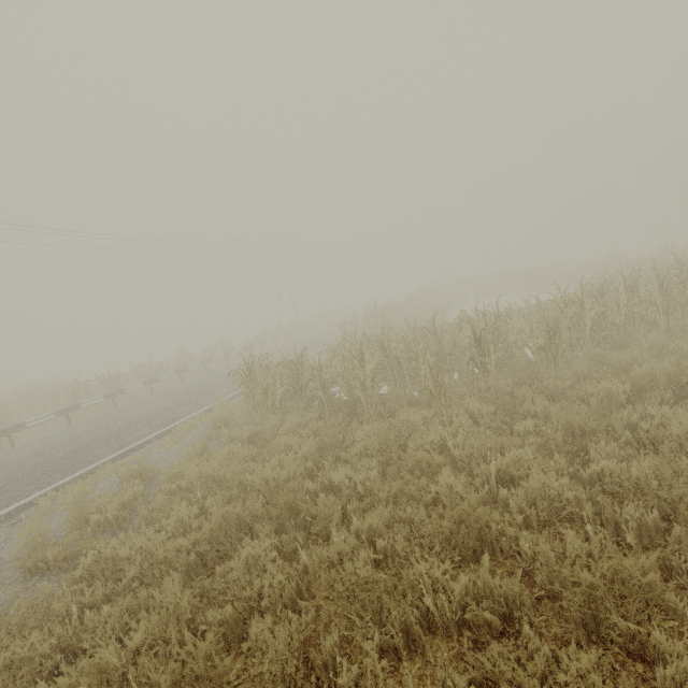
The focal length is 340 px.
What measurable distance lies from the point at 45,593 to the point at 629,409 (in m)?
8.41

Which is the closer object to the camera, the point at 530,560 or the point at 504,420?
the point at 530,560

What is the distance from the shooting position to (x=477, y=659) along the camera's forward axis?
93.6 inches

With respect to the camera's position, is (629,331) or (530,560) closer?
(530,560)

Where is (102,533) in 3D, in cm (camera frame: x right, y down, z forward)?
(-381, 299, 543)

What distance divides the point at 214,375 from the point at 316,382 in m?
11.7

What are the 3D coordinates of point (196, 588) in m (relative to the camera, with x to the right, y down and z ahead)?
(-1.58, 2.61, 3.68)

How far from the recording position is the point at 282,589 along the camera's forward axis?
11.3 ft

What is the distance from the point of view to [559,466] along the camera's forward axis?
416 cm

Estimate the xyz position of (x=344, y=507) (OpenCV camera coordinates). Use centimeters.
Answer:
(1, 220, 461)

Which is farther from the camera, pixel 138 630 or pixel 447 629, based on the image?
pixel 138 630

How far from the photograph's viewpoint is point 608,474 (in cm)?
407

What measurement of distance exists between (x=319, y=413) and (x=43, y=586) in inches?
215

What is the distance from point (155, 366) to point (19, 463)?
10831 mm

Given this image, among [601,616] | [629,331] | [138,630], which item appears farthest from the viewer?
[629,331]

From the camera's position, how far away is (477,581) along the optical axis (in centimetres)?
287

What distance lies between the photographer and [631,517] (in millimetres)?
3203

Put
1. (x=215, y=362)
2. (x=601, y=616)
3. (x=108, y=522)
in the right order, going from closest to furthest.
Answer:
(x=601, y=616)
(x=108, y=522)
(x=215, y=362)

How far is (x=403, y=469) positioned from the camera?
5.18 meters

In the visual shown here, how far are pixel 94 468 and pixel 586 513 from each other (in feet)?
32.2
